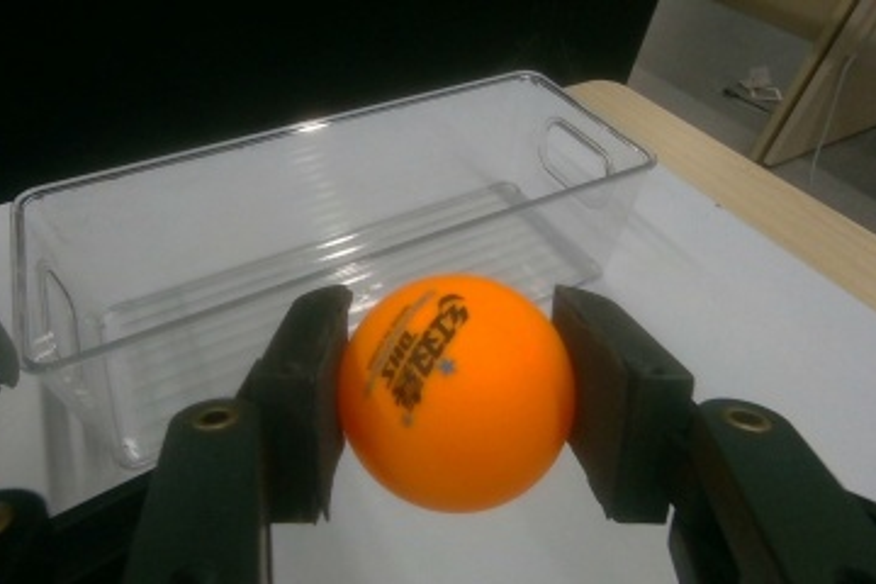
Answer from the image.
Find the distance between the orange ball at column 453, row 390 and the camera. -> Around 7.3 centimetres.
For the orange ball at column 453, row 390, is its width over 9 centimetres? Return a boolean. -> False
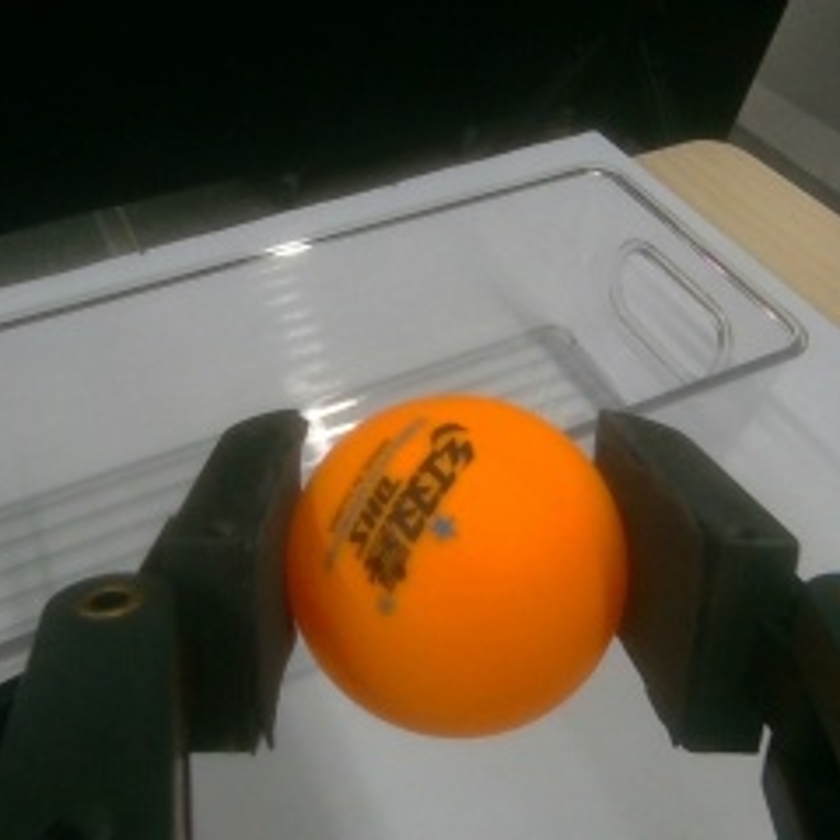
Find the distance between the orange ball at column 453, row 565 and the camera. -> Around 7.4 centimetres.
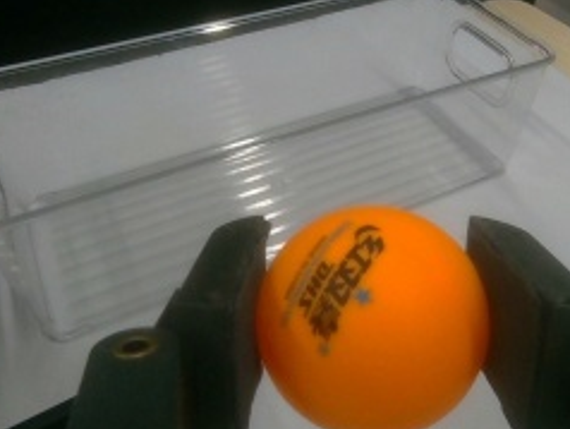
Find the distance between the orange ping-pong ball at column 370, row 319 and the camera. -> Around 7.4 centimetres.
